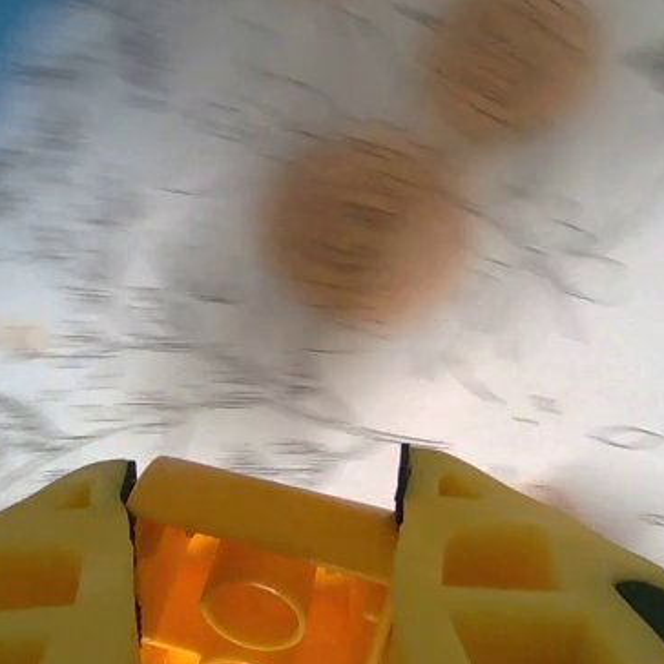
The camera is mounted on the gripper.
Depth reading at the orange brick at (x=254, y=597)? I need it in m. around 0.079 m
